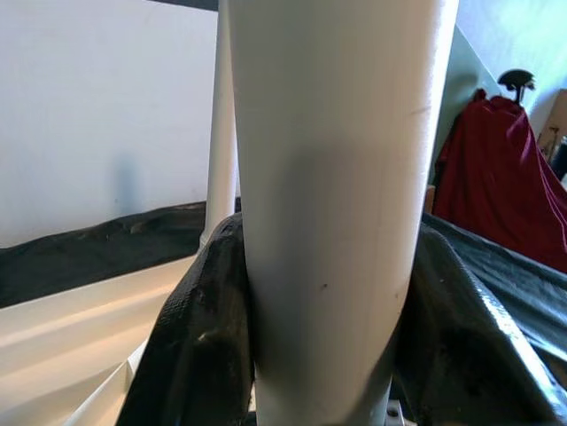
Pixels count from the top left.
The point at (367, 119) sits 5 centimetres from the camera.
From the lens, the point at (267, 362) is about 7 centimetres away.
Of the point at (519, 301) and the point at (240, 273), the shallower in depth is the point at (240, 273).
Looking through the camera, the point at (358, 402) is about 7 centimetres away.
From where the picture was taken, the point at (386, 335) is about 6 centimetres away.
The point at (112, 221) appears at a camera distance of 65 centimetres.
